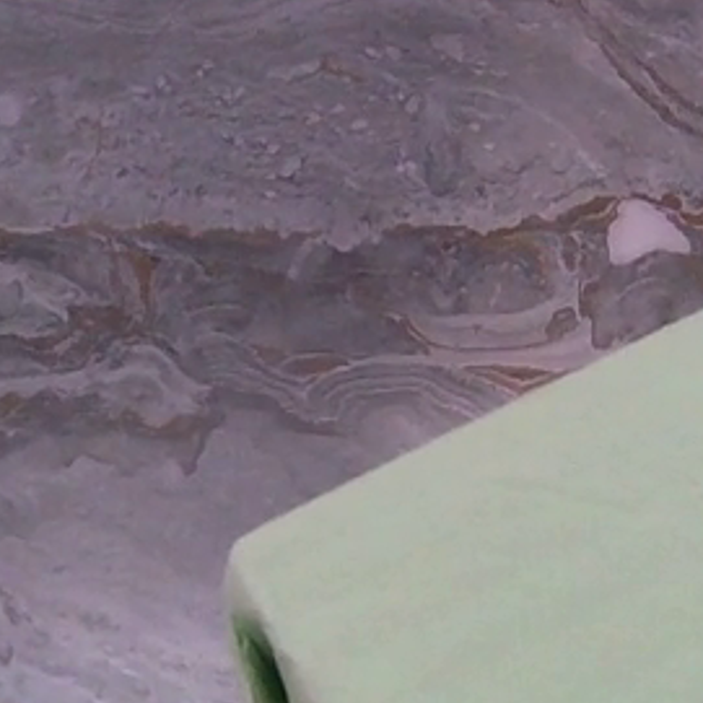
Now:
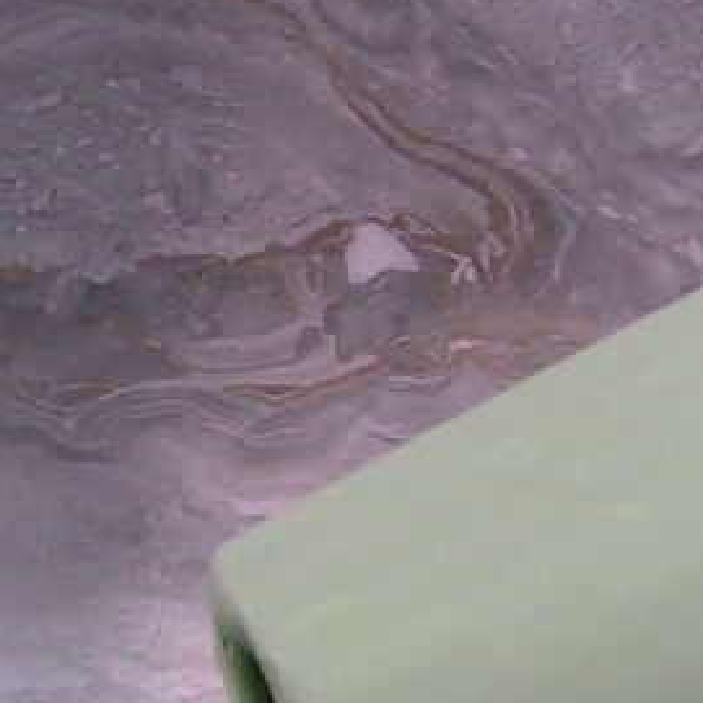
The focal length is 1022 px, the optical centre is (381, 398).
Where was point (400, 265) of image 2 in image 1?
[669, 247]
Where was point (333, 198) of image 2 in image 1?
[598, 172]
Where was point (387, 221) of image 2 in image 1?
[657, 199]
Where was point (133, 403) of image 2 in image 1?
[369, 377]
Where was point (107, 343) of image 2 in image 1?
[346, 314]
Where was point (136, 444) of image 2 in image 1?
[368, 421]
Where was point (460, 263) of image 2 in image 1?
out of view
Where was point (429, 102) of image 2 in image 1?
out of view
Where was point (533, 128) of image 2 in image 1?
out of view
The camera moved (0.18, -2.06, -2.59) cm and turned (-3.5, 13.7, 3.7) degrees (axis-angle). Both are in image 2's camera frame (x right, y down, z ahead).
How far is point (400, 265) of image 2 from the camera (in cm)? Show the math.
In image 1: (669, 247)
Lens distortion: small
Without the rotation = (669, 247) rotated by (3.5, -13.7, -3.7) degrees = (407, 179)
Disparity in y = 179 − 265 = -86 px
Pixels from centre = 179 − 398 = -219 px
Depth = (focal length × move down − pixels from centre × move ahead) / disparity = (1022 × (-2.06) − (-219) × (-2.59)) / (-86) = (-2105.32 − 567.21) / (-86) = -2672.53 / (-86) = 31.1 cm
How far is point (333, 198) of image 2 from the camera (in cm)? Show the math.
In image 1: (598, 172)
Lens distortion: small
Without the rotation = (598, 172) rotated by (3.5, -13.7, -3.7) degrees = (335, 105)
Disparity in y = 105 − 198 = -93 px
Pixels from centre = 105 − 398 = -293 px
Depth = (focal length × move down − pixels from centre × move ahead) / disparity = (1022 × (-2.06) − (-293) × (-2.59)) / (-93) = (-2105.32 − 758.87) / (-93) = -2864.19 / (-93) = 30.8 cm
